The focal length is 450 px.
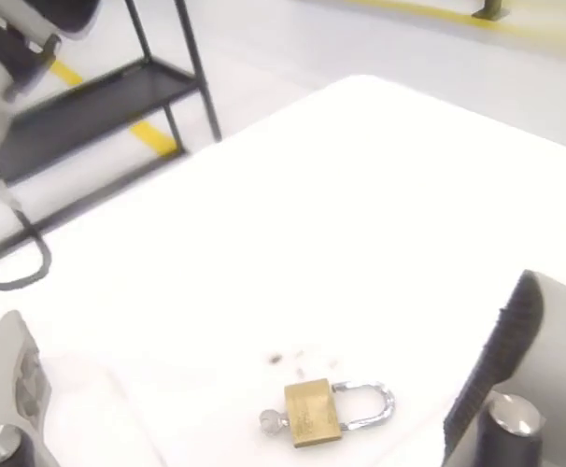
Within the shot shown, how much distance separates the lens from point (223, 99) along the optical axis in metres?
2.25

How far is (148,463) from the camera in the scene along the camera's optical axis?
30.1 centimetres

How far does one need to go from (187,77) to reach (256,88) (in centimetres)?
102.6

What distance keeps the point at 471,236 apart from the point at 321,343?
17.7cm

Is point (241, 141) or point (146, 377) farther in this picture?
point (241, 141)

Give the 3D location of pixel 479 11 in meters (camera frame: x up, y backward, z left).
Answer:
(1.088, -2.337, -0.961)

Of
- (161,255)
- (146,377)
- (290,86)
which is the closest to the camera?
(146,377)

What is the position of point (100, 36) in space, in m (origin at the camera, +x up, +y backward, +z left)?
(1.225, -2.892, 1.151)

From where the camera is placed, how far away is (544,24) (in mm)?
2103

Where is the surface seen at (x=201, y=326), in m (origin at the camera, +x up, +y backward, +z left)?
(-0.082, -0.387, 0.074)

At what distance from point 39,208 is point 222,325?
1626mm

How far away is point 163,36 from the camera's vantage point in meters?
2.75

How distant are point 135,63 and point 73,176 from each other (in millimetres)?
690

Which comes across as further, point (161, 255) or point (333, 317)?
point (161, 255)

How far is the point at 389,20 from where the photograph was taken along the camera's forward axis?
99.06 inches

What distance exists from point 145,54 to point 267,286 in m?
1.21

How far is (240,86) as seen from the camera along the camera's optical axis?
231.4cm

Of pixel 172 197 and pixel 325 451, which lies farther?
pixel 172 197

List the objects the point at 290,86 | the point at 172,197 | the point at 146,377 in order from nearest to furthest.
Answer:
the point at 146,377, the point at 172,197, the point at 290,86

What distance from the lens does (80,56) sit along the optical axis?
2.71 meters

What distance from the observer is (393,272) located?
1.328ft

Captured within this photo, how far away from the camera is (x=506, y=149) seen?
0.51 metres

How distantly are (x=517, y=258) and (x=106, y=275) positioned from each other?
390 millimetres
